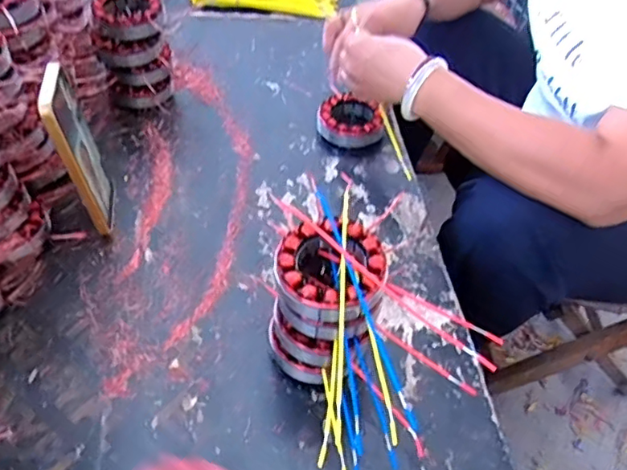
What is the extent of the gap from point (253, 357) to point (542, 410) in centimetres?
79.6

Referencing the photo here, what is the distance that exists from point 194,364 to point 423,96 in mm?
375

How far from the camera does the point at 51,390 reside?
1.614 feet

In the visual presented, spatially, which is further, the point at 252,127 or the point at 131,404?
the point at 252,127

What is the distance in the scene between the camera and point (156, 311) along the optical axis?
556 mm

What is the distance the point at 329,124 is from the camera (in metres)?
0.73

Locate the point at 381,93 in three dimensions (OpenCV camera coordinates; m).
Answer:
(0.077, -0.160, 0.662)

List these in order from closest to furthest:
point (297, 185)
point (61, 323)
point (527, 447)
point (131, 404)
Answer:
1. point (131, 404)
2. point (61, 323)
3. point (297, 185)
4. point (527, 447)

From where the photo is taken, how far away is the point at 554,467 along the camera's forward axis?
1.03 metres

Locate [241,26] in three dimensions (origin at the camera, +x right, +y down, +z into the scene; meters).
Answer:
(-0.115, -0.330, 0.927)

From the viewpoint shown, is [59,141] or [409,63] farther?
[409,63]

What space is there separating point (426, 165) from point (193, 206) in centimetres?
92.3

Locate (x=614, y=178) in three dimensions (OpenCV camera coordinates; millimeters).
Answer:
(304, -56, 588)

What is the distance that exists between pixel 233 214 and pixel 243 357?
185mm

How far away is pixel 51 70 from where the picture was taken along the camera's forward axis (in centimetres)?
53.1

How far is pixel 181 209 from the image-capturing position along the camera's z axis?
651 mm

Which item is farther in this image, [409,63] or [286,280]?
[409,63]

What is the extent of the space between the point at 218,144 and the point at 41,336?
321 millimetres

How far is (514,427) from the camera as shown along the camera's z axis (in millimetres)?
1075

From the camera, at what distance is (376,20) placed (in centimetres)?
74.6

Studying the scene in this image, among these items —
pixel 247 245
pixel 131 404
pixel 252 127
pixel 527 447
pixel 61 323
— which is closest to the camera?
pixel 131 404

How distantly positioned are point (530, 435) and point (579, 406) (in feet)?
0.41

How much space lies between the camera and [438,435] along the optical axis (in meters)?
0.48
